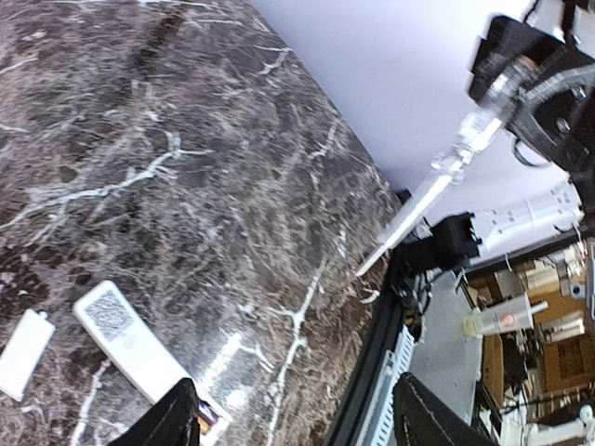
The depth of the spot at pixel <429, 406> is 6.8 centimeters.
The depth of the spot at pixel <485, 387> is 66.9 centimeters.
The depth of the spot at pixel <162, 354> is 20.6 centimeters.
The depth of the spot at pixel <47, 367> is 15.9 centimeters.
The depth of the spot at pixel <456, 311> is 69.7 centimeters.
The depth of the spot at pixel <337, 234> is 44.9 centimeters.
